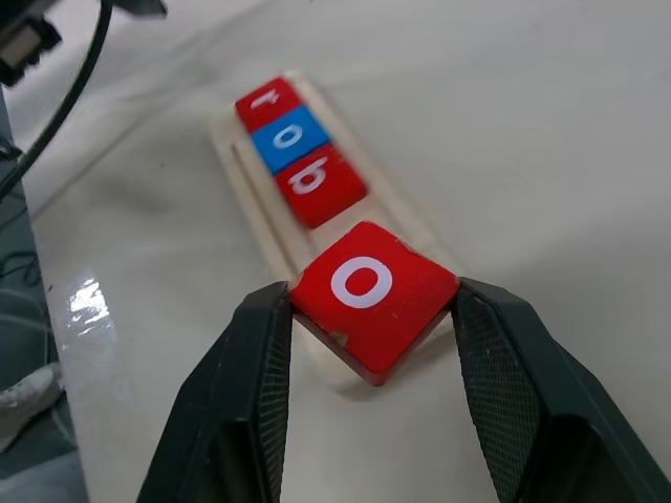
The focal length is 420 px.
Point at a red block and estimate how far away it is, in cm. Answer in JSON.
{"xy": [371, 298], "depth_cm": 9.7}
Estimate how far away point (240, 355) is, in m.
0.07
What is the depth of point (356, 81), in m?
0.23
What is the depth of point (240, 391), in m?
0.06
